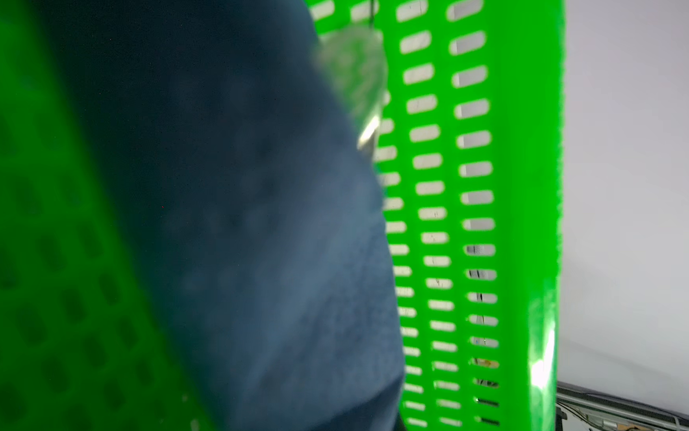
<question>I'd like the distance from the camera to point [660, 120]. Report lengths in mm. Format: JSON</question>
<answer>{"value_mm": 481}</answer>
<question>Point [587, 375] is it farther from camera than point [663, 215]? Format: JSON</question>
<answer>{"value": true}</answer>
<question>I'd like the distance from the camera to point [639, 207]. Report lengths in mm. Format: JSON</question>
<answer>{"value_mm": 544}</answer>
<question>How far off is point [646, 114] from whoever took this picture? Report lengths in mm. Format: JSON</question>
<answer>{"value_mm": 486}</answer>
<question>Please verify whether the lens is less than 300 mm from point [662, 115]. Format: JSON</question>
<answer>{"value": false}</answer>
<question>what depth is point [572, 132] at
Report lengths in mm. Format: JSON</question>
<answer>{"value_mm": 551}</answer>
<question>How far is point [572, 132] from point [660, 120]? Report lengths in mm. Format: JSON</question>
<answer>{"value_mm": 127}</answer>
